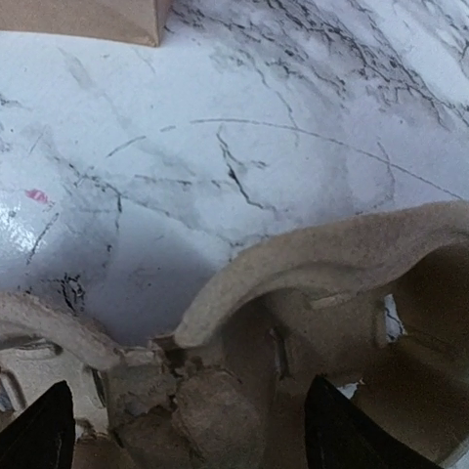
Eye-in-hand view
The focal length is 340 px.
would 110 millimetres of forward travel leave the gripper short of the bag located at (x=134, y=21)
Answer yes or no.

no

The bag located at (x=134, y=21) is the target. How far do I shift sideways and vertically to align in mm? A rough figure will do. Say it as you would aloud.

sixteen millimetres left, one hundred six millimetres up

